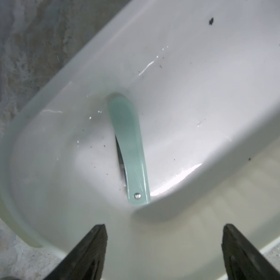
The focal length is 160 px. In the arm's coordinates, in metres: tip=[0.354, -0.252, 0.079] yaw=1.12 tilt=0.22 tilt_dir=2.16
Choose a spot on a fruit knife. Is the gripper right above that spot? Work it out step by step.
Fruit knife: at (129, 147)
Going straight down, the gripper lands at: (155, 177)
Offset right in the image ≈ -0.021 m
Offset up in the image ≈ 0.036 m
Image right, in the arm's axes = (cos(yaw), sin(yaw)) = (cos(1.12), sin(1.12)) = (0.436, 0.900)
Image up, in the arm's axes = (-sin(yaw), cos(yaw)) = (-0.900, 0.436)
Move = offset right · image right + offset up · image up = -0.021 · (0.436, 0.900) + 0.036 · (-0.900, 0.436) = (-0.042, -0.003) m
New position = tip + move = (0.354, -0.252) + (-0.042, -0.003) = (0.312, -0.255) m
Length of the move = √((-0.042)² + (-0.003)²) = 0.042 m
Lined up (within 0.02 m)? 0.042 ≥ 0.02, so no
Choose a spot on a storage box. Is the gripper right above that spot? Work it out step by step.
Storage box: at (232, 194)
Going straight down, the gripper lands at: (155, 177)
Offset right in the image ≈ 0.082 m
Offset up in the image ≈ -0.021 m
Image right, in the arm's axes = (cos(yaw), sin(yaw)) = (cos(1.12), sin(1.12)) = (0.436, 0.900)
Image up, in the arm's axes = (-sin(yaw), cos(yaw)) = (-0.900, 0.436)
Move = offset right · image right + offset up · image up = 0.082 · (0.436, 0.900) + (-0.021) · (-0.900, 0.436) = (0.055, 0.065) m
New position = tip + move = (0.354, -0.252) + (0.055, 0.065) = (0.409, -0.187) m
Length of the move = √(0.055² + 0.065²) = 0.085 m
Lined up (within 0.02 m)? 0.085 ≥ 0.02, so no
